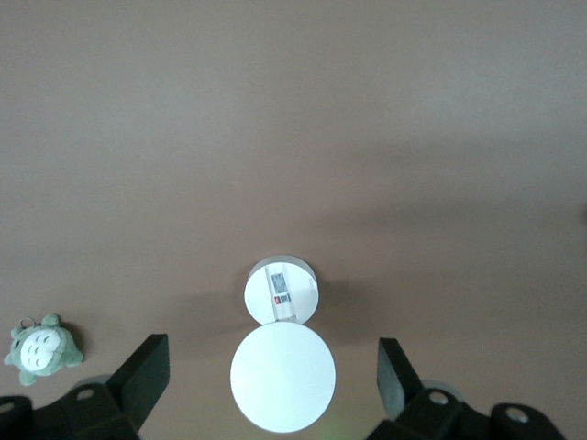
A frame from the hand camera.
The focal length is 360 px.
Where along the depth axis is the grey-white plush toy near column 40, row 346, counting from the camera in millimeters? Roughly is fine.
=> approximately 555 mm
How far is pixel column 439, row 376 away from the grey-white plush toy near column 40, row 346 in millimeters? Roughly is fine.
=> approximately 680 mm
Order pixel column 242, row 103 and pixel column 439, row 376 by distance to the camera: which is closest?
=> pixel column 242, row 103
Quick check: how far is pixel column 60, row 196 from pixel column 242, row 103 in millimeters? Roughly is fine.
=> approximately 321 mm
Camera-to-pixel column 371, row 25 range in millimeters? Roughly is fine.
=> approximately 500 mm
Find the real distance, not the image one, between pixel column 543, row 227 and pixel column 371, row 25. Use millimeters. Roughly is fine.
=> approximately 425 mm
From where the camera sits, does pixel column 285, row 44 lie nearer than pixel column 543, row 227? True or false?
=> true
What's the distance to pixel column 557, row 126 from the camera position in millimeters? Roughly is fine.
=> approximately 541 mm
